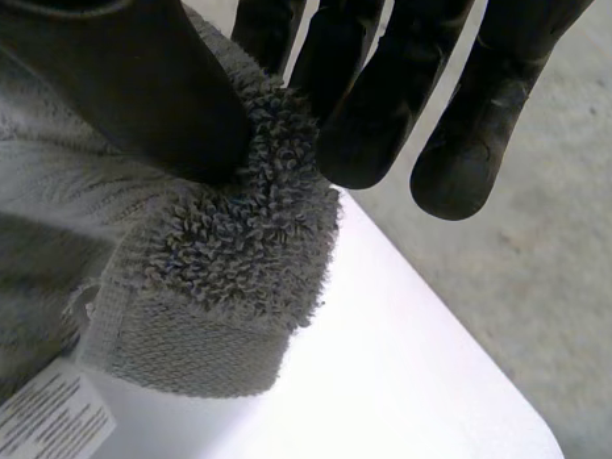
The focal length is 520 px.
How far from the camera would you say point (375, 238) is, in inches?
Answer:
about 24.9in
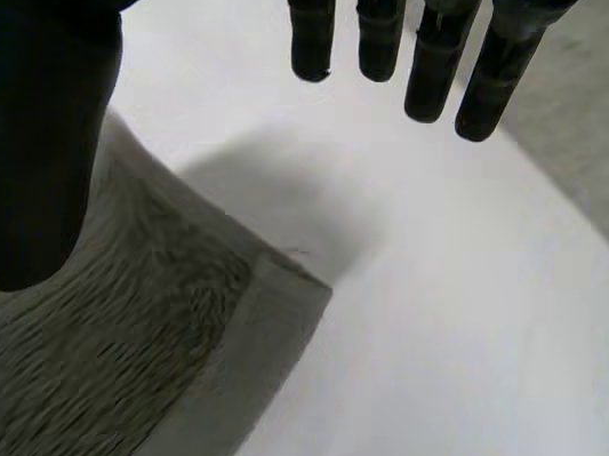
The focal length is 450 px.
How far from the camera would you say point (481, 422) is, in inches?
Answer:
about 9.2in
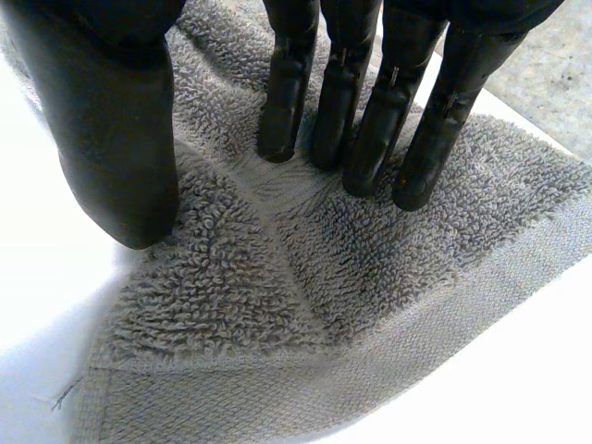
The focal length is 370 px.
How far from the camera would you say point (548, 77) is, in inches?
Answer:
about 22.1in
